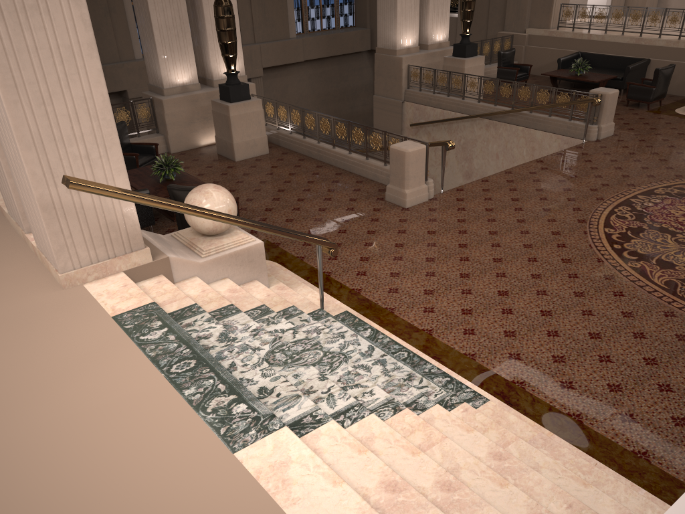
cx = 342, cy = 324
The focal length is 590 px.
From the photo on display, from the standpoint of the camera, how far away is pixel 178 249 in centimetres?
550

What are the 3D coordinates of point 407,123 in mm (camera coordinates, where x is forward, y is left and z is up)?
(14282, -1564, 4874)

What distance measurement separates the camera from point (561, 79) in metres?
14.7

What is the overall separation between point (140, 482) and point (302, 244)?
16.2ft

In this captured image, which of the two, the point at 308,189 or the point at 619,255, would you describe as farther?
the point at 308,189

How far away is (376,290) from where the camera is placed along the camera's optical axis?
644 centimetres

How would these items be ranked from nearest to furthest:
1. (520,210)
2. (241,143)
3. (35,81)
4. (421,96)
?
(35,81)
(520,210)
(241,143)
(421,96)

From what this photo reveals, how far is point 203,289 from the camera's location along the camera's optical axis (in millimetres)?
5136

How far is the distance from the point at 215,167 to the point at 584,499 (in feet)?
28.1

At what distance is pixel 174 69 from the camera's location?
10.8 metres

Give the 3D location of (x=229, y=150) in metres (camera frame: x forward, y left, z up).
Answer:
(10.60, 2.04, 3.12)

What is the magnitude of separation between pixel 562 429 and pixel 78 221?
4.04 m

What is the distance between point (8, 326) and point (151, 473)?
203 centimetres

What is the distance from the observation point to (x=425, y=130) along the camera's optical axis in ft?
45.5

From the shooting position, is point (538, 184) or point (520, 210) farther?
point (538, 184)

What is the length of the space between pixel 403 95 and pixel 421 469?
12.5m

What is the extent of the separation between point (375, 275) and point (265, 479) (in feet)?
13.5

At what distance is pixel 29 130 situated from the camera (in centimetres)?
409

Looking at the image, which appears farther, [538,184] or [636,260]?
[538,184]

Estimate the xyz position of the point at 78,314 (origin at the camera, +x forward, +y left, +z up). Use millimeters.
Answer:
(4335, 1941, 77)

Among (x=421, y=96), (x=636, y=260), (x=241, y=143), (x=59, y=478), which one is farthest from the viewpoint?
(x=421, y=96)

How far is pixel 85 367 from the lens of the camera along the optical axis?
377cm

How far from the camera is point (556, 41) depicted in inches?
608
